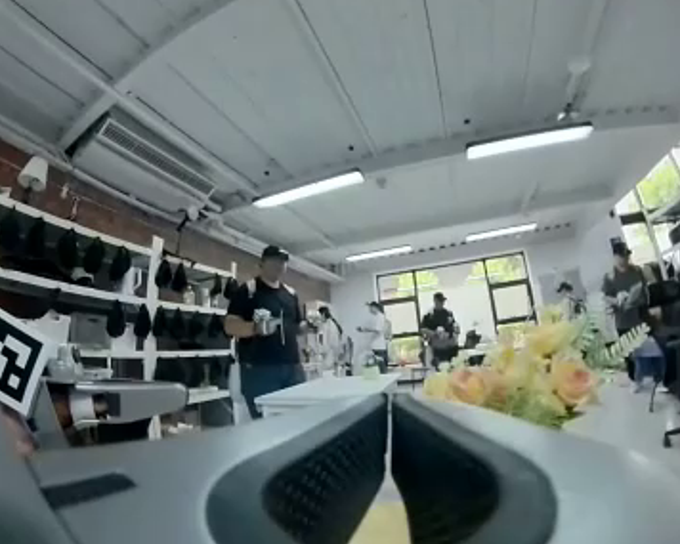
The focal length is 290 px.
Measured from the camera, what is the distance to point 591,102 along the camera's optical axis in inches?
72.73

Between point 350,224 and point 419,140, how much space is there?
2.17 metres

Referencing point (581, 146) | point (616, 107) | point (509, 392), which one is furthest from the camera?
point (581, 146)

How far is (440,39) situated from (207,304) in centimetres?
316.5

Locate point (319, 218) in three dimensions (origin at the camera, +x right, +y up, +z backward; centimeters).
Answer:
(-32.1, 82.1, -442.0)

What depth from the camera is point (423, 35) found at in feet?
5.06

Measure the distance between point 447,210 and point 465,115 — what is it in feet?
6.86

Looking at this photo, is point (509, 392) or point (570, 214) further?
point (570, 214)

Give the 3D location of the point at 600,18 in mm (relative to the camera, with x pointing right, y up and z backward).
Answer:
(1768, 1830, -1054)

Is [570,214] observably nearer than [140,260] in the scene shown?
No

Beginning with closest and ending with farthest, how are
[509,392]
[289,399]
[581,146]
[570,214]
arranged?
1. [509,392]
2. [289,399]
3. [581,146]
4. [570,214]

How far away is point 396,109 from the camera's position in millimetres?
2260

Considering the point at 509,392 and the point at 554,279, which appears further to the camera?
the point at 554,279

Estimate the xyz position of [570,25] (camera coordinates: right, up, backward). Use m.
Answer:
(1.555, 1.769, -1.197)

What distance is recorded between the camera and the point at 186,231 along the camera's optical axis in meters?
3.47

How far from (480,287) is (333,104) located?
3.80 metres

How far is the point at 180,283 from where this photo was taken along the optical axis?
2.64 m

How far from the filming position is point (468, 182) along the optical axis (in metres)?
3.43

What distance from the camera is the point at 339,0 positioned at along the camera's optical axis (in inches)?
53.16

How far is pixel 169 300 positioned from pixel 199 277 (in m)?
0.45

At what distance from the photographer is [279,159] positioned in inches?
116.33

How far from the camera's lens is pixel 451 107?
2.19 m

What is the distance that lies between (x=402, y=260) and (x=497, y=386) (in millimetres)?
4874
